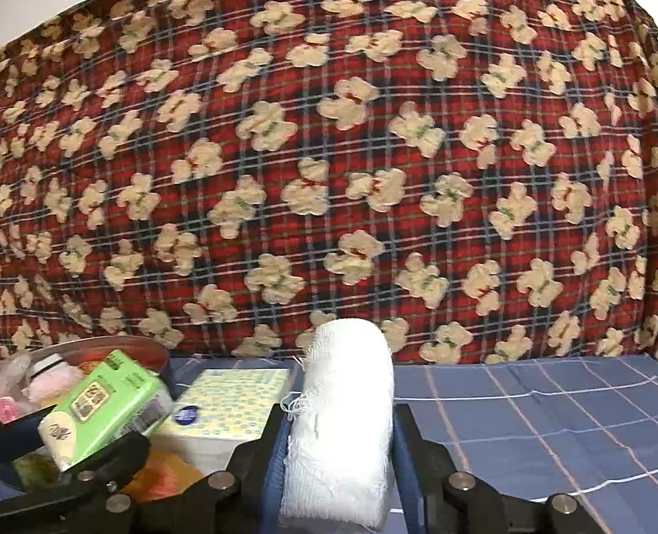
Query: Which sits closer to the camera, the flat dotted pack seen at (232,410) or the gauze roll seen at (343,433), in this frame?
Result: the gauze roll
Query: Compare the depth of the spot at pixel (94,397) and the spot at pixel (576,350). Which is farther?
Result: the spot at pixel (576,350)
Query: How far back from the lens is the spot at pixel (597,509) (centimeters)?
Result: 15.5 centimeters
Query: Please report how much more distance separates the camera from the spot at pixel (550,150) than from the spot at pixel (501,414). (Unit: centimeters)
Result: 11.0 centimeters
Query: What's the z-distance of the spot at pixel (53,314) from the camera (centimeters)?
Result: 52.9 centimeters
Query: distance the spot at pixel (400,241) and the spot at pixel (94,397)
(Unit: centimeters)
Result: 39.9 centimeters
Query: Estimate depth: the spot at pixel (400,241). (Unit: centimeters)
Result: 46.0 centimeters
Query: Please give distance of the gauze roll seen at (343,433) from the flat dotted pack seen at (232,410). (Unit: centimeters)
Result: 18.3 centimeters
